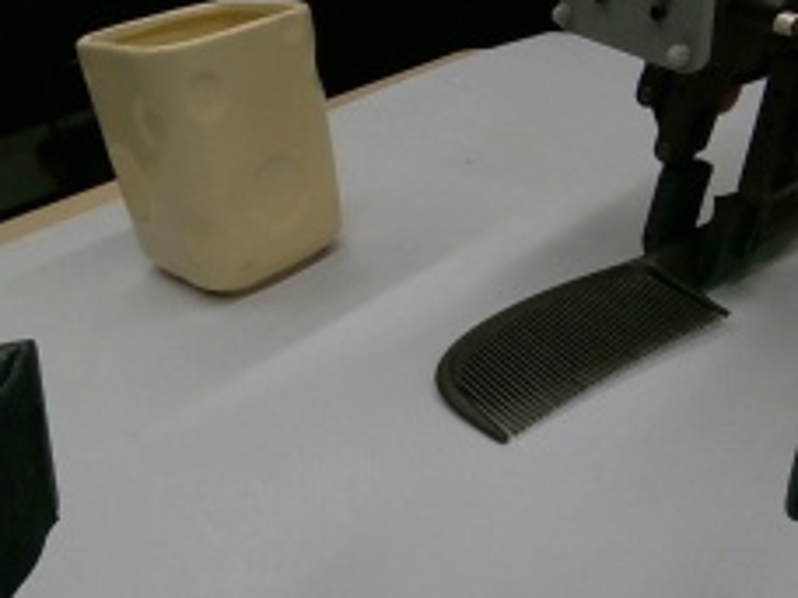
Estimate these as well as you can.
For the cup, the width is ninety-five millimetres.
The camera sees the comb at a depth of two hundred seventy-nine millimetres.
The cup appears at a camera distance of three hundred six millimetres.
